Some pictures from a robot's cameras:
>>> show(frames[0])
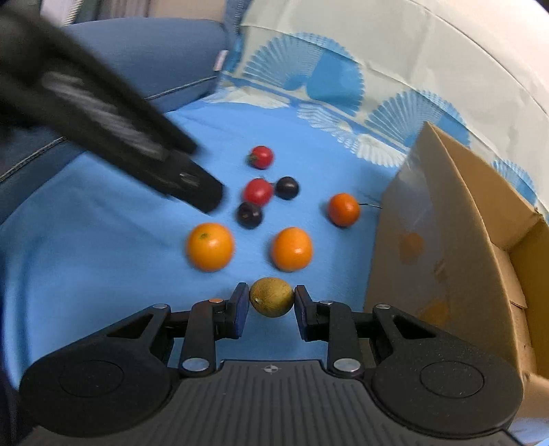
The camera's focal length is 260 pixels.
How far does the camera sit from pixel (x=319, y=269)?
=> Maybe 240 mm.
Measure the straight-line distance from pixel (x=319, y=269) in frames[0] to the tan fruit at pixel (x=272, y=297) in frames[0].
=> 113 mm or so.
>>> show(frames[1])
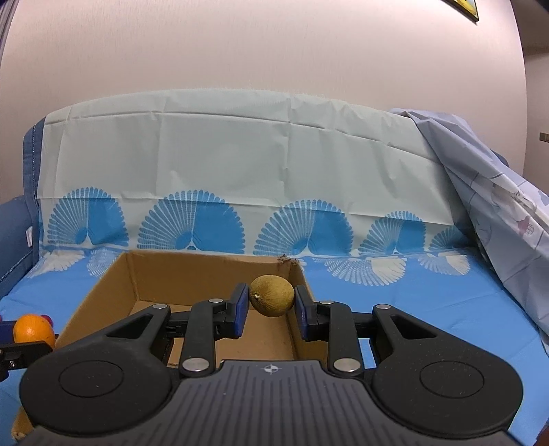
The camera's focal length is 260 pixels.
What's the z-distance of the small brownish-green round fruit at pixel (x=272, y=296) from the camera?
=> I'd say 121 mm.
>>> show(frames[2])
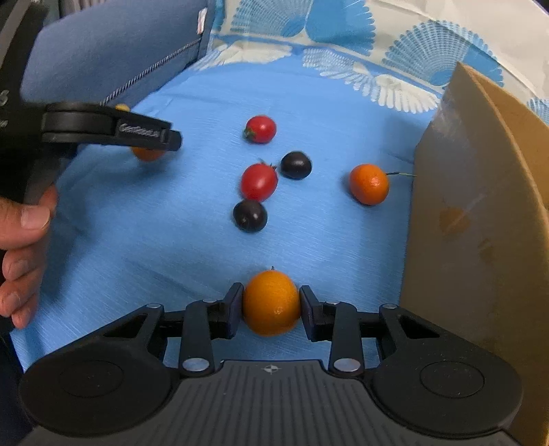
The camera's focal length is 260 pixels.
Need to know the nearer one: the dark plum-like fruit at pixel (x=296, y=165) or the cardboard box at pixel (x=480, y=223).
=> The cardboard box is closer.
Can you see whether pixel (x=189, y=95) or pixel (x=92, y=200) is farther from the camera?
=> Pixel (x=189, y=95) is deeper.
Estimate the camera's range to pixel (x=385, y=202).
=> Estimated at 234 mm.
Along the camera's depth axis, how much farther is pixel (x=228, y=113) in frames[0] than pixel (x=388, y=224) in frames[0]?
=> 144 mm, approximately.
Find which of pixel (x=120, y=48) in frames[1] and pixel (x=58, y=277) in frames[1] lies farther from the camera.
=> The farther one is pixel (x=120, y=48) in frames[1].
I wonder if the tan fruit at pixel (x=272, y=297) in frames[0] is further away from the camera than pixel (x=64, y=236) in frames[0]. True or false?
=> false
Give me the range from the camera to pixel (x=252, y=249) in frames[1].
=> Looks like 664 mm.
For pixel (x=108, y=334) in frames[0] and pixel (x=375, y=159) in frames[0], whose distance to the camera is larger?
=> Pixel (x=375, y=159) in frames[0] is the farther one.
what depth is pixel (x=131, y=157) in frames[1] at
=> 559 mm, roughly.
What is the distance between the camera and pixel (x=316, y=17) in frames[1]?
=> About 653 mm.
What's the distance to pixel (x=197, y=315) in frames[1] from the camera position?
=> Approximately 84 mm.
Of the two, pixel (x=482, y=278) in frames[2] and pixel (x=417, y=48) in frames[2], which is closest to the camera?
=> That would be pixel (x=482, y=278) in frames[2].
